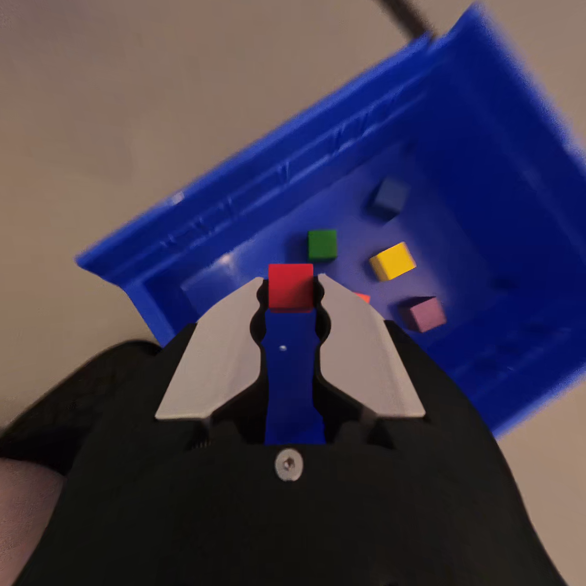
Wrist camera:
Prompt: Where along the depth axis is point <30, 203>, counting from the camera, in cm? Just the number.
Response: 24.0

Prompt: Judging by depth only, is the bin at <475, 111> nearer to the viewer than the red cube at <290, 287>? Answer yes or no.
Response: no

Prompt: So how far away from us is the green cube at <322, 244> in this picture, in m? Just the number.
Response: 0.214

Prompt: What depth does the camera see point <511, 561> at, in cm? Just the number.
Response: 3.9

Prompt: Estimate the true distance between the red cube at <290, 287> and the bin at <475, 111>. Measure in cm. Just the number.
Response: 18.5

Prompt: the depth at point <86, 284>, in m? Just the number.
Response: 0.239

